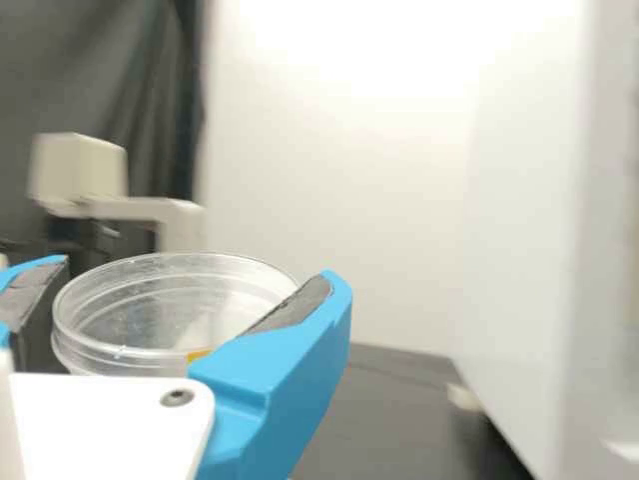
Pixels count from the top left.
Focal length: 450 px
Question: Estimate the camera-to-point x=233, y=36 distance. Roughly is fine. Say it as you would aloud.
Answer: One thousand three hundred eleven millimetres.

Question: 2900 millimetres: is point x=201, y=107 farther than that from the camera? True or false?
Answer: False.

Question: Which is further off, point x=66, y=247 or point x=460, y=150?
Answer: Point x=460, y=150.

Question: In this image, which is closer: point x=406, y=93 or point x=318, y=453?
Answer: Point x=318, y=453.

